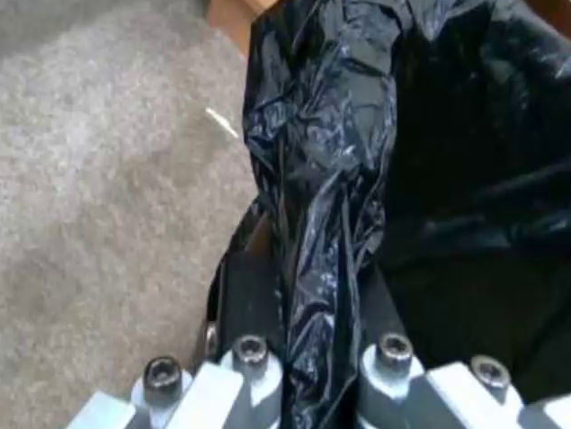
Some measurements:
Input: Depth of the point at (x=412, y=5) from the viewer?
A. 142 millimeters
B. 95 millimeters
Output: A
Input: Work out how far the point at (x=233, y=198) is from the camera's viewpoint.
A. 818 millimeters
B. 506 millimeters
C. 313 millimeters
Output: B
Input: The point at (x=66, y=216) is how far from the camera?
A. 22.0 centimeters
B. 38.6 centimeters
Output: B
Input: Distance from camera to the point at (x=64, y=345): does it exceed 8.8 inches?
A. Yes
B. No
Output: A
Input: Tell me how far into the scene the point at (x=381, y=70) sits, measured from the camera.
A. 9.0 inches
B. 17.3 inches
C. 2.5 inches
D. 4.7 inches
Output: D
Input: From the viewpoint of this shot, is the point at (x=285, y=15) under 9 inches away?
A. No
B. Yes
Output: B
